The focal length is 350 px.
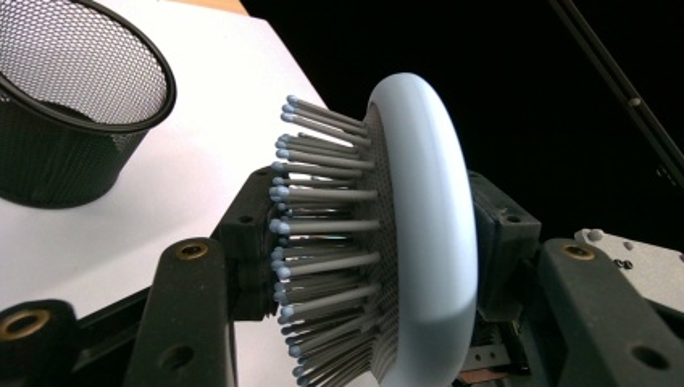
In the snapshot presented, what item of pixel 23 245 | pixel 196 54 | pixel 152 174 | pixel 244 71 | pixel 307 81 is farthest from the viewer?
pixel 307 81

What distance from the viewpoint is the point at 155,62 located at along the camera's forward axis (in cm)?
21.4

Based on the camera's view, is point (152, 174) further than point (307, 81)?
No

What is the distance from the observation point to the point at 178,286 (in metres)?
0.065

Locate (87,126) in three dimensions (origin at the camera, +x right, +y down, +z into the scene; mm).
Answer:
(-121, -32, 165)

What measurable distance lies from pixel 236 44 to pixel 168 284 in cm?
46.0

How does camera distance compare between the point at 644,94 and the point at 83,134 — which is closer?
the point at 83,134

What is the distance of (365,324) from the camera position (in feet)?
0.288

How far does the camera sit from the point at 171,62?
0.359 m

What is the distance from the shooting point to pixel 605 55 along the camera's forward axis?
619mm

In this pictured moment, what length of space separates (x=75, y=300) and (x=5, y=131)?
103mm

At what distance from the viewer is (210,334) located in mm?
55

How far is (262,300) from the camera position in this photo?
0.280 feet

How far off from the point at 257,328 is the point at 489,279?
9.61 inches

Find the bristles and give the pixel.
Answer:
[323,234]

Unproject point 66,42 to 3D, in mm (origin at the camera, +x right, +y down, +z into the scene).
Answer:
(-160, -88, 202)

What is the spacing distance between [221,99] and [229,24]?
0.149 metres

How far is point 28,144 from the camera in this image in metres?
0.172
